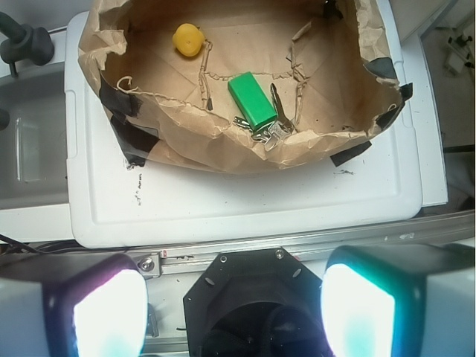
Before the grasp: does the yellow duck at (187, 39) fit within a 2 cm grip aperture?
no
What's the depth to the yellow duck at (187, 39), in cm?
26.9 cm from the camera.
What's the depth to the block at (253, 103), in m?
Maybe 0.267 m.
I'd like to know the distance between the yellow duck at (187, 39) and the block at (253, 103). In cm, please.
10.4 cm
